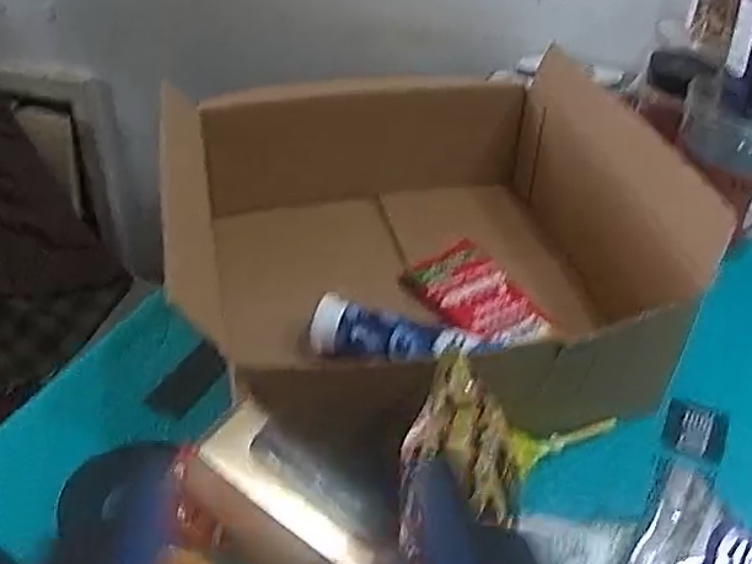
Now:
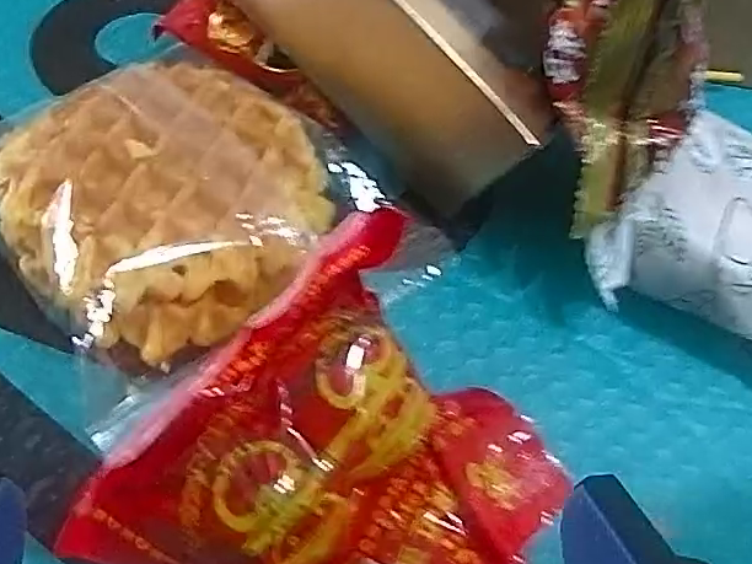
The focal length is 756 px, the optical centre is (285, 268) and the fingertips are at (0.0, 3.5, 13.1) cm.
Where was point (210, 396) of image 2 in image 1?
out of view
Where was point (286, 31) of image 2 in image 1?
[226, 524]
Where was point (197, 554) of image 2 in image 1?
out of view
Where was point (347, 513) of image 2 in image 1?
out of view
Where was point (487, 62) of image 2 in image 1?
[356, 551]
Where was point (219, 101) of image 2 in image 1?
out of view
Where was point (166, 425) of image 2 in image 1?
out of view
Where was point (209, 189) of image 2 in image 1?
out of view
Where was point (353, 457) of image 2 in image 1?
out of view
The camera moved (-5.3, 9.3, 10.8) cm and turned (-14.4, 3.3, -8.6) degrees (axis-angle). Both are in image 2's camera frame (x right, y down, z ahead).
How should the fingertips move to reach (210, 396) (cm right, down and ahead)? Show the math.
Match in image 1: out of view, so can't triangulate
Depth by eye ≈ 13.5 cm
Right of the camera = (x - centre x) × depth / focal length = (210 - 285) × 13.5 / 756 = -1.3 cm
Down from the camera = (y - centre y) × depth / focal length = (396 - 268) × 13.5 / 756 = 2.3 cm
From the fingertips = (right, down, depth) - fingertips = (-1.3, 2.3, 13.5) - (0.0, 3.5, 13.1) = (-1.3, -1.2, 0.4) cm
Between the fingers? maybe
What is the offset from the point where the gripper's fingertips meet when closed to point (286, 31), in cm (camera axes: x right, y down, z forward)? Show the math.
Match in image 1: (226, 524)
Lens distortion: too large to triangulate
Depth by eye ≈ 21.5 cm
Right of the camera ≈ 0.0 cm
Down from the camera ≈ -7.0 cm
From the fingertips = (right, down, depth) - fingertips = (0.0, -7.0, 21.5) - (0.0, 3.5, 13.1) = (0.0, -10.5, 8.4) cm
Between the fingers? no
